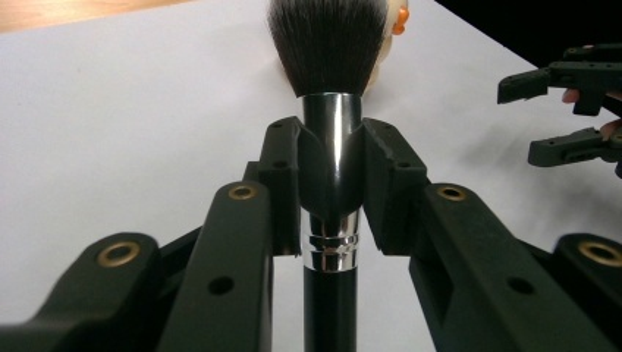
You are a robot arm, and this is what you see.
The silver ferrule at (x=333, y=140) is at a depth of 0.10 m.
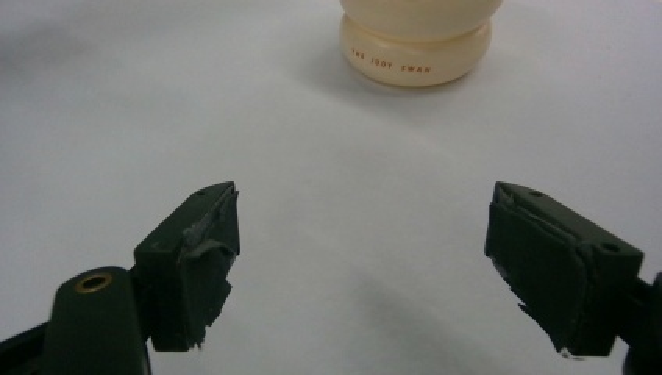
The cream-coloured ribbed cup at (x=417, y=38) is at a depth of 0.19 m.
